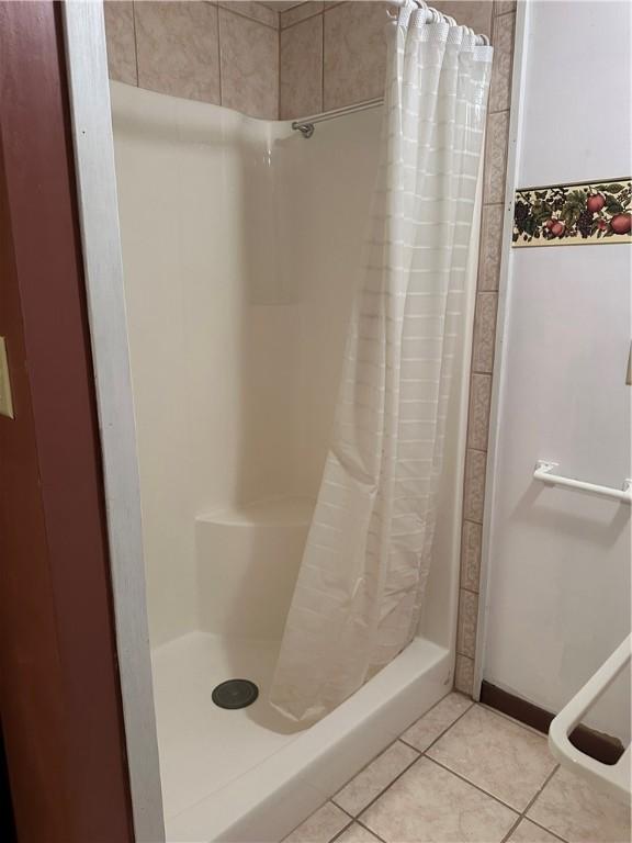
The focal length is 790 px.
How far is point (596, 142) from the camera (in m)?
1.540
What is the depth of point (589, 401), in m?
1.623
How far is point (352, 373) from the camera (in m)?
1.598
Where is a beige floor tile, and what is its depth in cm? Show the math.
Location: (496, 756)
Edge pixels: (446, 732), (545, 779)
Size in pixels = sqrt((545 - 446)^2 + (779 - 732)^2) = 110 px
True size: about 24.6 cm
Distance = focal length * true size / size in pixels = 790 * 24.6 / 110 = 176.7 cm
